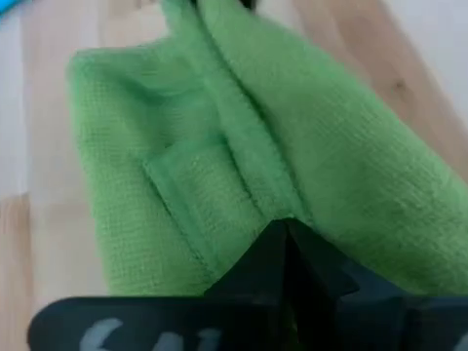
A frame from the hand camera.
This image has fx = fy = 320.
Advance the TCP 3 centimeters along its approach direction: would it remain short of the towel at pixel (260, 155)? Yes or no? No
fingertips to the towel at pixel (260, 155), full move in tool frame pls 0.7 centimeters to the left / 2.5 centimeters up / 1.2 centimeters forward
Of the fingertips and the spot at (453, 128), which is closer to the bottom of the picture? The fingertips
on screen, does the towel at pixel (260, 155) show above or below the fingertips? Above
